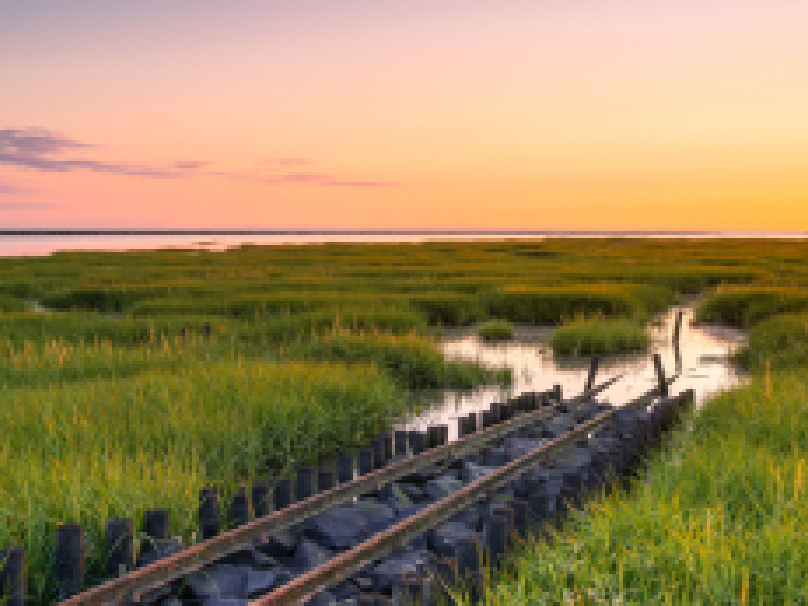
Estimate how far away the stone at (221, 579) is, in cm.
472.5
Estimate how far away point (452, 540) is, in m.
5.65
